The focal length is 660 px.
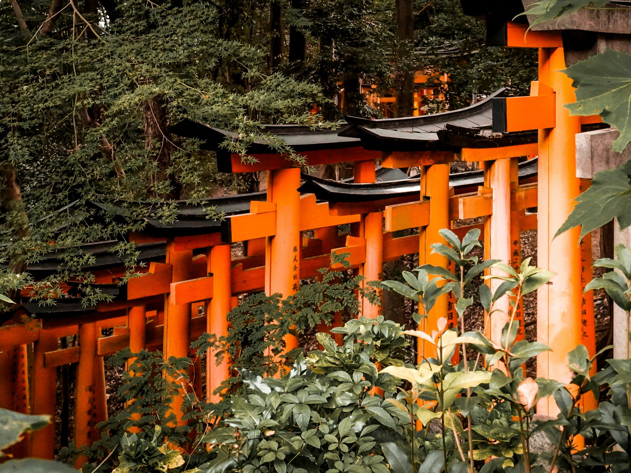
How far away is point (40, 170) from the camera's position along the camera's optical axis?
4.91m

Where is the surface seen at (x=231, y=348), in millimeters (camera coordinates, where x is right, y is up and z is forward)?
(-520, -692, 4062)

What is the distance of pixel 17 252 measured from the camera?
4.28 meters

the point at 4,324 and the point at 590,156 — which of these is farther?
the point at 4,324

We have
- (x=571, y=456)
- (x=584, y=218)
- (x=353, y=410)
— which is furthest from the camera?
(x=353, y=410)

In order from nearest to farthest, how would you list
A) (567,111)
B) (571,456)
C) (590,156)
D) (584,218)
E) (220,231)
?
(584,218), (571,456), (590,156), (567,111), (220,231)

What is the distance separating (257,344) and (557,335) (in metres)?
1.78

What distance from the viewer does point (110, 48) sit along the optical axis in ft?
14.1

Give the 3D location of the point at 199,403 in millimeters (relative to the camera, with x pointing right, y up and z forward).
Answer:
(-616, -892, 3511)

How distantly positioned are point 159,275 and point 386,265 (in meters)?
4.06

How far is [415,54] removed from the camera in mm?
8118

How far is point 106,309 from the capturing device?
5.27 m

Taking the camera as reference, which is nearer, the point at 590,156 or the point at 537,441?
the point at 590,156

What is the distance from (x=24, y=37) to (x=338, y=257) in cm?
275

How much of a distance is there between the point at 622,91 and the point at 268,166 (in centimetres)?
369

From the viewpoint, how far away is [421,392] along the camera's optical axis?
1.29 metres

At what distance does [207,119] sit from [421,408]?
3.24m

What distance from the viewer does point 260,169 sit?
435 cm

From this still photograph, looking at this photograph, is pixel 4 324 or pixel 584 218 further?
pixel 4 324

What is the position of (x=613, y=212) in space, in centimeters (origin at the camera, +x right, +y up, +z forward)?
(38, 3, 85)

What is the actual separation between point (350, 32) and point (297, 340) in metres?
4.22

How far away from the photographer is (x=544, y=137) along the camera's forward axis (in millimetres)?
3890

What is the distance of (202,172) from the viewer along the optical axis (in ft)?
18.4
